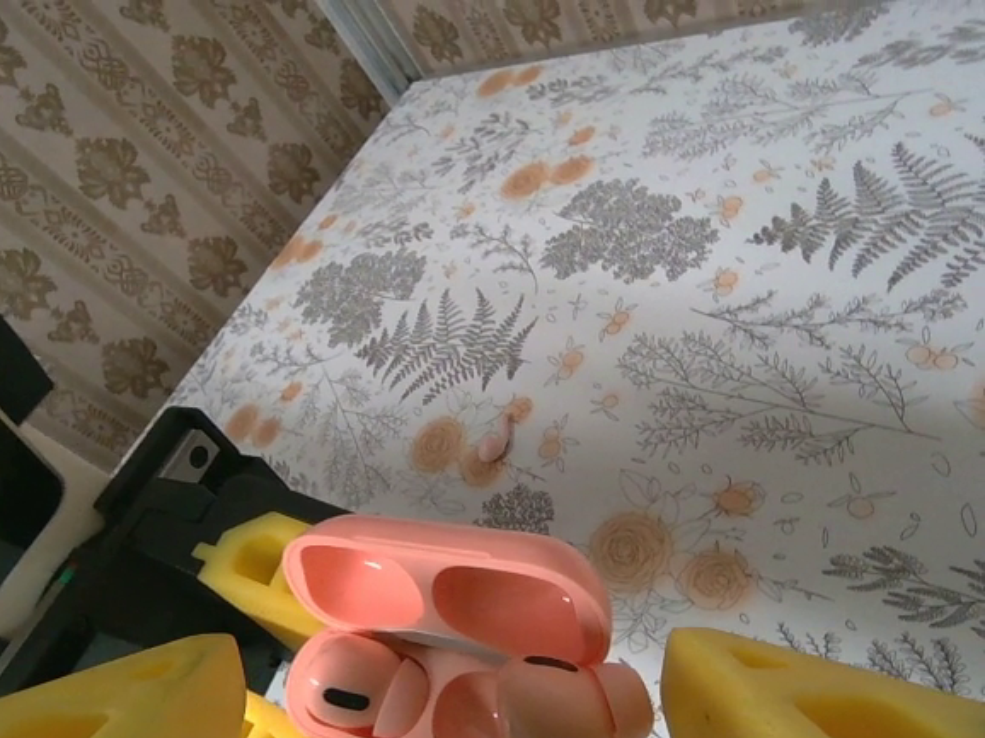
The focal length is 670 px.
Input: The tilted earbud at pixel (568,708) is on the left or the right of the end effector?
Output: Right for the tilted earbud at pixel (568,708).
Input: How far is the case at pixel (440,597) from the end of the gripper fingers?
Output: 16 mm from the fingertips.
